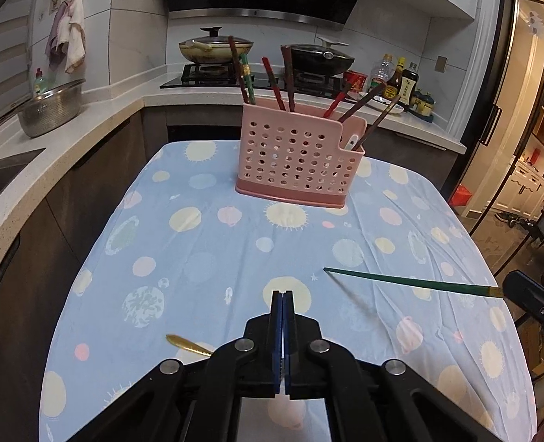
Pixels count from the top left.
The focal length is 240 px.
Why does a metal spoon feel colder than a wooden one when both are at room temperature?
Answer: Metal conducts heat away from your skin faster than wood does, so it feels colder.
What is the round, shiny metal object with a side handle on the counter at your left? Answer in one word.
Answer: Pot
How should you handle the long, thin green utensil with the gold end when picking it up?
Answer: Grip it gently but firmly near its middle so it stays balanced and doesn't twist or slip.
The light blue cloth near (203, 254): less than 10cm from camera? Reply YES or NO.
Answer: NO
Is it the case that point (293, 327) lies farther from the camera than the pink perforated utensil holder near (298, 156)? Reply YES or NO.
Answer: NO
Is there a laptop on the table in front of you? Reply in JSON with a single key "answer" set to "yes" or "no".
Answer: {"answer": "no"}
Of point (481, 202) and the spot near (188, 344), which one is farther from the camera? Tell me briefly.
Answer: Point (481, 202), I'd say.
